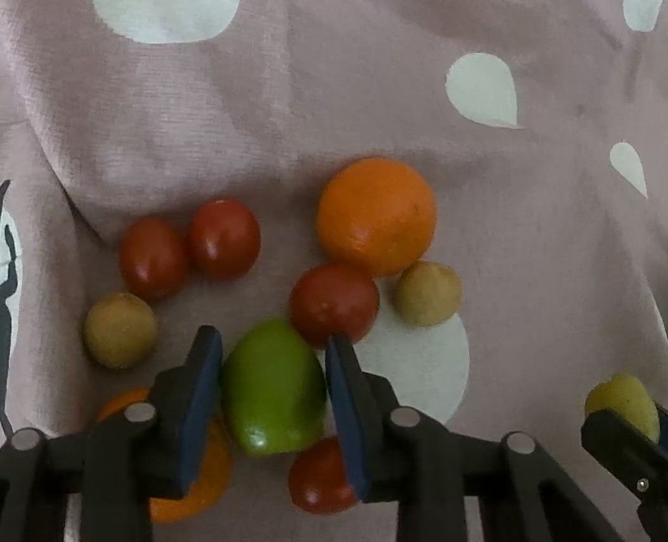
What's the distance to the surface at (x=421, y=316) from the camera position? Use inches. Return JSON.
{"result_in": 5.7}
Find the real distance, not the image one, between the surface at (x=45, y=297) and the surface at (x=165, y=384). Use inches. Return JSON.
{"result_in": 1.8}
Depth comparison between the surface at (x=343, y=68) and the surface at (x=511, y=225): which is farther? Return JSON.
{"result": "surface at (x=511, y=225)"}
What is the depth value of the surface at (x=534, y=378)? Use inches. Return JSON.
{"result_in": 6.4}
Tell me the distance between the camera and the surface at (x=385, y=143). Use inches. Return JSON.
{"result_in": 5.9}
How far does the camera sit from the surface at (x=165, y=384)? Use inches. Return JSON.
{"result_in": 3.4}
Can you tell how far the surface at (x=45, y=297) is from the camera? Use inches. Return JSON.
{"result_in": 3.5}
